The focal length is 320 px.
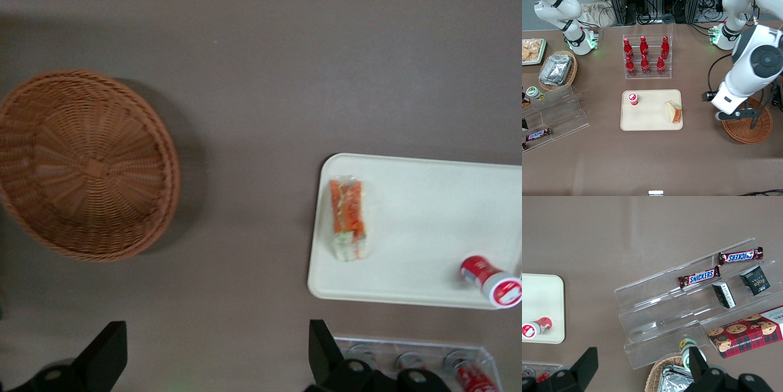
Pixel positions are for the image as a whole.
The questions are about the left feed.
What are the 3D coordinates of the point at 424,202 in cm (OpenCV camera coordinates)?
(27.1, 0.3, 52.7)

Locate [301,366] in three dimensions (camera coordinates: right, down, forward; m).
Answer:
(0.076, 0.331, 0.628)

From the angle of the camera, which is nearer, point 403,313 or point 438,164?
point 438,164

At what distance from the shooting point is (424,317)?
0.59 meters

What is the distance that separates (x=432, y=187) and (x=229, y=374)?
524 millimetres

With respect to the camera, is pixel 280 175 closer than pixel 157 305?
Yes

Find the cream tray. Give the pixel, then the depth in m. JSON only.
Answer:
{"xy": [424, 262], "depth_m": 0.558}

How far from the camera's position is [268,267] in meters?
0.57

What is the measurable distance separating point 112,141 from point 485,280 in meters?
0.63

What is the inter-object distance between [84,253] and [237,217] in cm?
25.7

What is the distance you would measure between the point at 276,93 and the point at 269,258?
280 millimetres

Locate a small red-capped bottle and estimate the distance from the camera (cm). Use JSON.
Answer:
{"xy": [490, 281], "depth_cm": 48.8}

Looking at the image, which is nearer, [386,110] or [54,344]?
[386,110]

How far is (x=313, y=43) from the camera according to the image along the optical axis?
0.47m

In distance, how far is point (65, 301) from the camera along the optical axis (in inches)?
23.60

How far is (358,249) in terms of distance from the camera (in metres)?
0.52

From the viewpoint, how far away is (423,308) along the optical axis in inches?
23.11

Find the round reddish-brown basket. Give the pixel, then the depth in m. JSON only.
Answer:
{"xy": [85, 164], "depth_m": 0.509}

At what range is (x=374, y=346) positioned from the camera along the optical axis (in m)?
0.61

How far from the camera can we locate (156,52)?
0.47m

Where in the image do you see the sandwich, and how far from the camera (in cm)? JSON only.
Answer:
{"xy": [348, 219], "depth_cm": 45.1}
